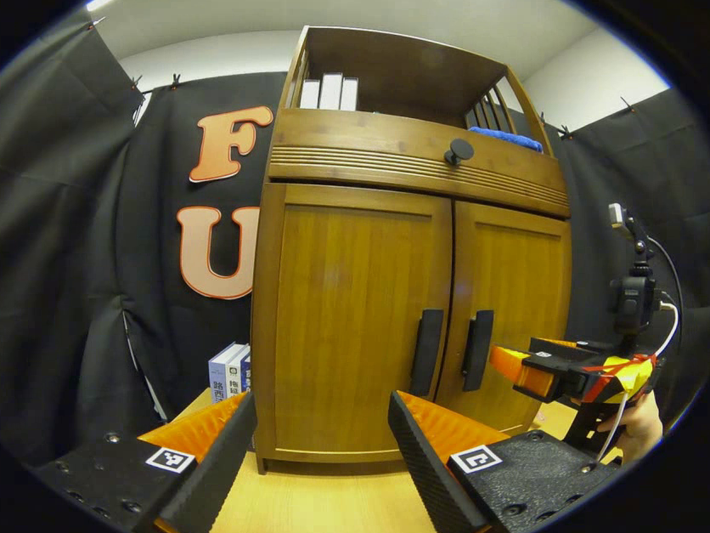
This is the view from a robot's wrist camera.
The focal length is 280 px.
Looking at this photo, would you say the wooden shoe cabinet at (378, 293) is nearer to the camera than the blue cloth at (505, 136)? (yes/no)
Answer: Yes
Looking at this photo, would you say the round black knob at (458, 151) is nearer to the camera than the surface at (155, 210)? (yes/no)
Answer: Yes
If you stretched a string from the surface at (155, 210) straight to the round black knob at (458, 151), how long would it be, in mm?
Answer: Roughly 891 mm
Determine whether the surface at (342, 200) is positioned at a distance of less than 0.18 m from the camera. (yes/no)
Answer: No
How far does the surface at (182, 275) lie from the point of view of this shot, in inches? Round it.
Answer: Roughly 29 in
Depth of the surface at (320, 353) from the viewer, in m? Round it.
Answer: Roughly 0.34 m
